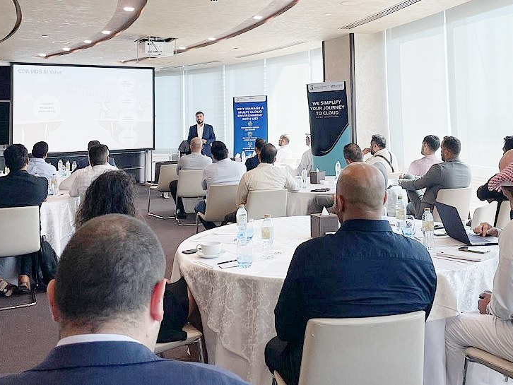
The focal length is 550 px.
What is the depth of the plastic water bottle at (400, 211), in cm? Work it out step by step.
Endpoints: (400, 194), (400, 232)
True span ≈ 24.9 cm
Span in pixels = 232 - 194 = 38 px
Distance from the camera = focal length × true span / span in pixels = 550 × 24.9 / 38 = 360.4 cm
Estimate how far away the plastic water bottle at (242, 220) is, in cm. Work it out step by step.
Endpoints: (241, 204), (241, 240)
True span ≈ 21.3 cm
Span in pixels = 240 - 204 = 36 px
Distance from the camera = focal length × true span / span in pixels = 550 × 21.3 / 36 = 325.4 cm
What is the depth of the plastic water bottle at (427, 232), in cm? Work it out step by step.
Endpoints: (428, 207), (428, 250)
True span ≈ 25.4 cm
Span in pixels = 250 - 207 = 43 px
Distance from the camera = focal length × true span / span in pixels = 550 × 25.4 / 43 = 324.9 cm
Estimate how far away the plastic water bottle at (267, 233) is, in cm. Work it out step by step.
Endpoints: (267, 214), (267, 259)
True span ≈ 24.8 cm
Span in pixels = 259 - 214 = 45 px
Distance from the camera = focal length × true span / span in pixels = 550 × 24.8 / 45 = 303.1 cm
